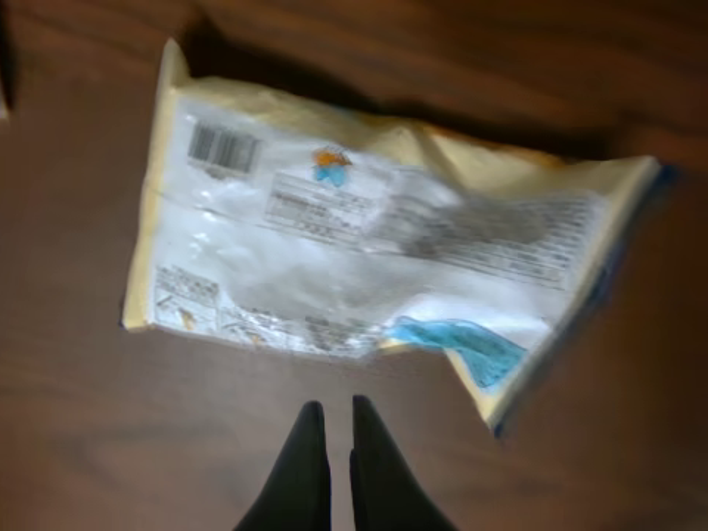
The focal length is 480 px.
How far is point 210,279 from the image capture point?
20.8 cm

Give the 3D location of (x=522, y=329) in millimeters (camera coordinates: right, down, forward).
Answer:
(73, 28, 214)

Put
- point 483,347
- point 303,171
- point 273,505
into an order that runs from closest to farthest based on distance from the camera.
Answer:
point 273,505, point 303,171, point 483,347

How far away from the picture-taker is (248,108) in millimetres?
188

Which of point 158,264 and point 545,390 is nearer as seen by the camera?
point 158,264

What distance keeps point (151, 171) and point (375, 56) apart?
0.11 meters

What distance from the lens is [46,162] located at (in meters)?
0.23

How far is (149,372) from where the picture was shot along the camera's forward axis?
26.7cm

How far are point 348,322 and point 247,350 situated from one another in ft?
0.25

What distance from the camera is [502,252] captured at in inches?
7.73

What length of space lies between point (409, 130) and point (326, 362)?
0.13m

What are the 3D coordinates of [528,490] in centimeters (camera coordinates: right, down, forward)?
(10.2, 13.3, 28.7)

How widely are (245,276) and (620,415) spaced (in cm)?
21.7

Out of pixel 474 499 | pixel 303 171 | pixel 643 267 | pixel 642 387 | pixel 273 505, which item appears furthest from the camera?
pixel 474 499

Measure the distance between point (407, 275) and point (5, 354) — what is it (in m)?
0.24

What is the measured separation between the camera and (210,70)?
21.5cm

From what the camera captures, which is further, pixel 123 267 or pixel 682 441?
pixel 682 441

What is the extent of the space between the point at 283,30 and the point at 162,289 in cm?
12.7

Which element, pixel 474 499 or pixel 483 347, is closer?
pixel 483 347

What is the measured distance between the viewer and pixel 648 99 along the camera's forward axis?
218mm

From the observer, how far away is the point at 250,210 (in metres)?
0.20

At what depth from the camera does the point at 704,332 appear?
0.25 metres

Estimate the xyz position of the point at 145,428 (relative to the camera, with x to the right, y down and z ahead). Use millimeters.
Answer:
(-125, 98, 279)
